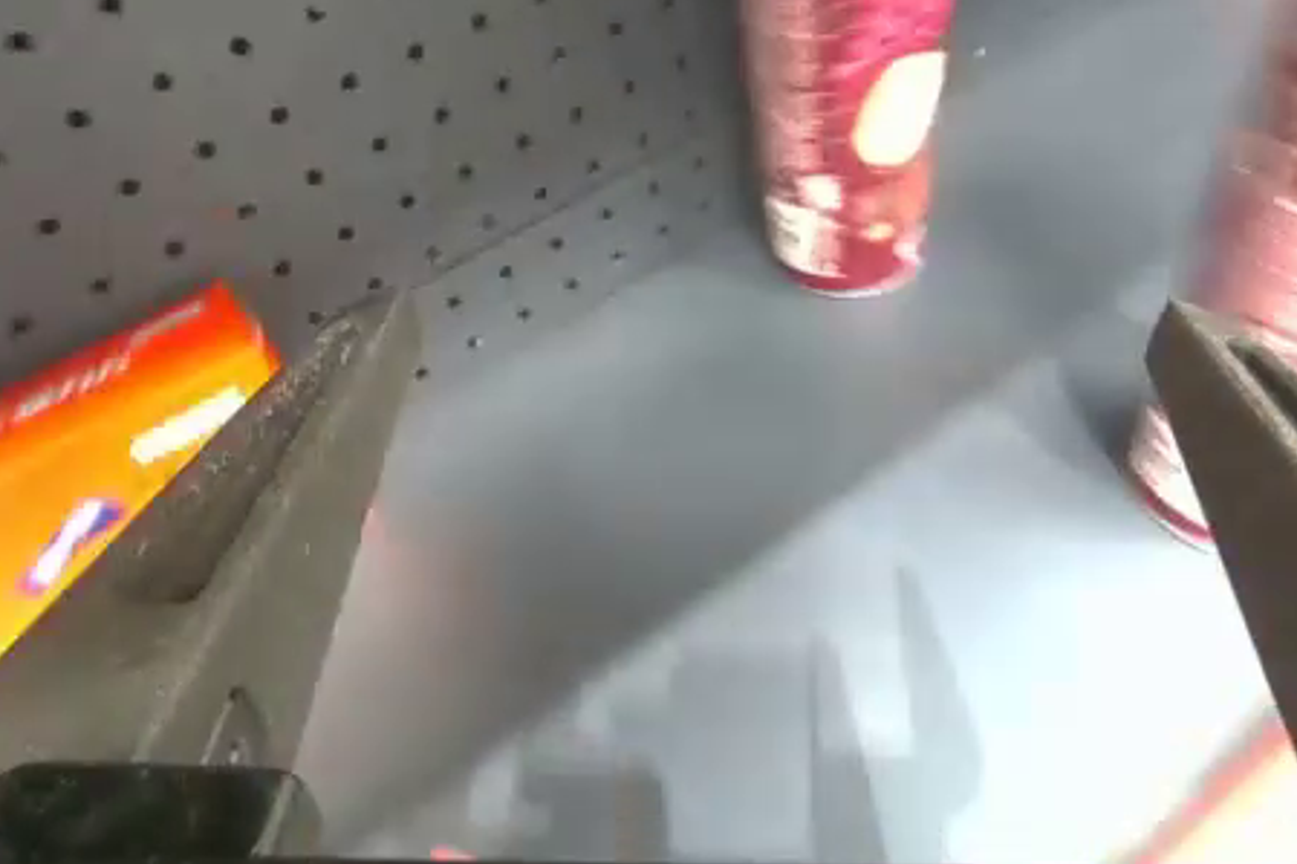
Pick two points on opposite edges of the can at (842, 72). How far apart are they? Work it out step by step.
Real span ≈ 7.2 cm
Edge pixels: (749, 72), (943, 72)
Span in pixels = 943 - 749 = 194 px
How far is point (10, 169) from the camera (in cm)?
26.7
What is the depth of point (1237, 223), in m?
0.232
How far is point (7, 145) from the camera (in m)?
0.263
